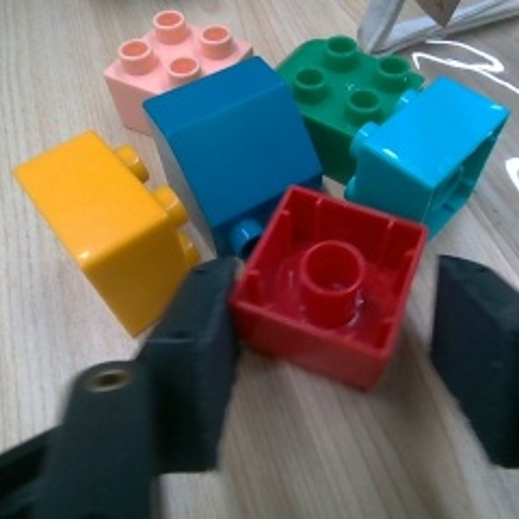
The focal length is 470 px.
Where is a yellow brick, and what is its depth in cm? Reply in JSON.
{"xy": [104, 221], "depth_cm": 9.0}
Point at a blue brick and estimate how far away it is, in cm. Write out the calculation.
Location: (230, 139)
Opposite edges: (206, 77), (258, 203)
Apparent size = √((258 - 206)² + (203 - 77)²) = 136 px
True size ≈ 3.1 cm
Distance = focal length × true size / apparent size = 470 × 3.1 / 136 = 10.7 cm
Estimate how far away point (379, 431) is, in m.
0.099
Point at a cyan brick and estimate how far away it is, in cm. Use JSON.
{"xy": [429, 139], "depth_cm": 10.1}
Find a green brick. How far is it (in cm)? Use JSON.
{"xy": [342, 91], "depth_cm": 12.6}
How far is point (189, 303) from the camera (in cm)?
7.5
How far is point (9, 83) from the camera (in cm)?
15.7
